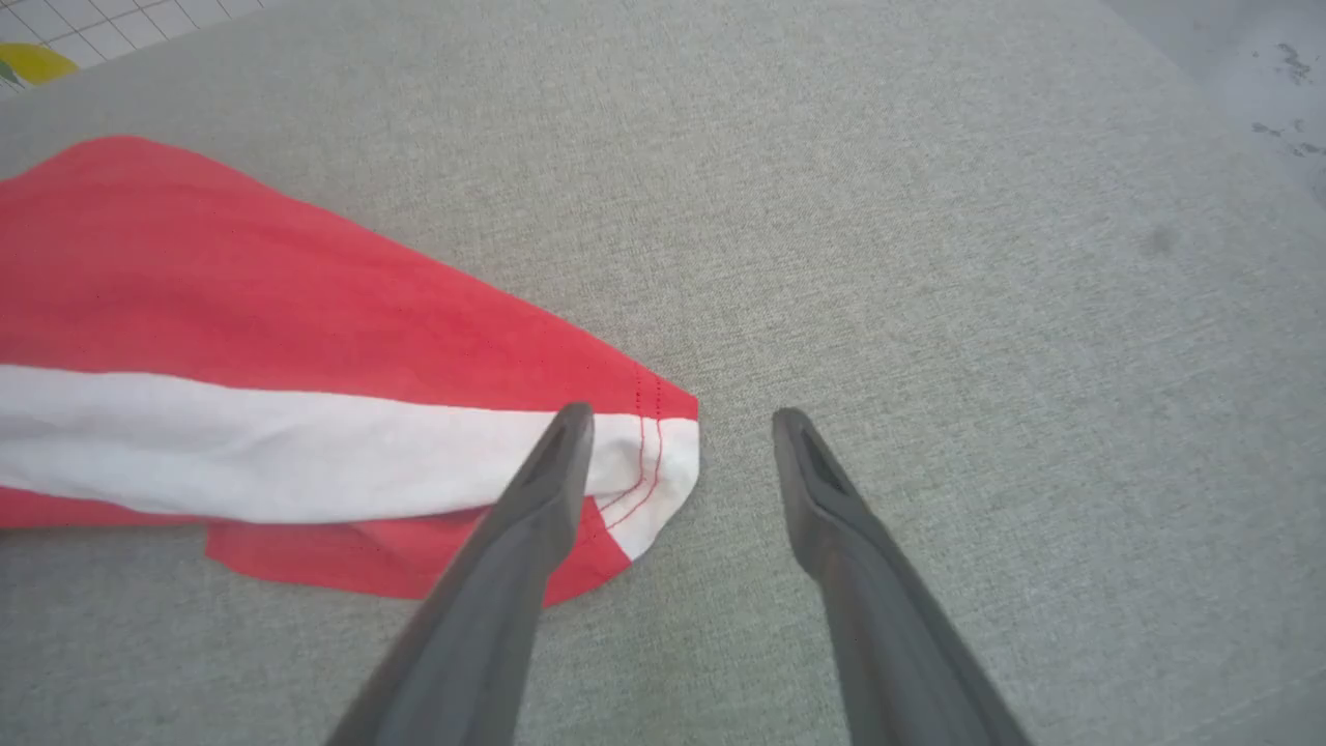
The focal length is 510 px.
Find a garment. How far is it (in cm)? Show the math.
Position in the image: (278, 384)
Opposite edges: (299, 582), (367, 231)
Span in pixels = √((367 - 299)² + (582 - 231)²) = 358 px
Actual span ≈ 11.0 cm
Depth = focal length × actual span / span in pixels = 510 × 11.0 / 358 = 15.7 cm
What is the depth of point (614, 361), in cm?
15.4
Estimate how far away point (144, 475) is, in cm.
13.7
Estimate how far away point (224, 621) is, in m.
0.138
